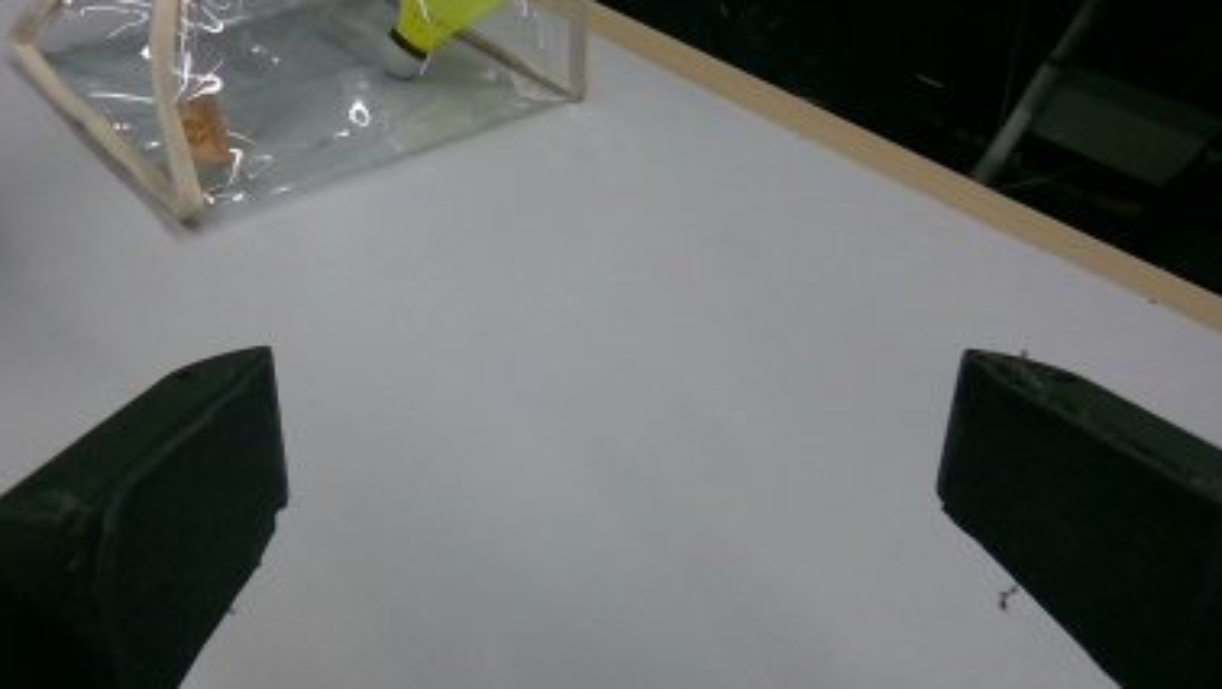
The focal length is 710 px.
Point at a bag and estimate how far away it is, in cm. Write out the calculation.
Position in the image: (260, 66)
Edges: (37, 82), (583, 82)
Size in the image = 583 - 37 = 546 px
Actual size ≈ 29.8 cm
Depth = focal length · actual size / size in the image = 710 · 29.8 / 546 = 38.8 cm
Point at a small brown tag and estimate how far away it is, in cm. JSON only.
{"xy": [198, 111], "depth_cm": 31.5}
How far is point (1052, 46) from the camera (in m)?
1.453
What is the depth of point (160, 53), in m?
0.313
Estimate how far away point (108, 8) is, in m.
0.393
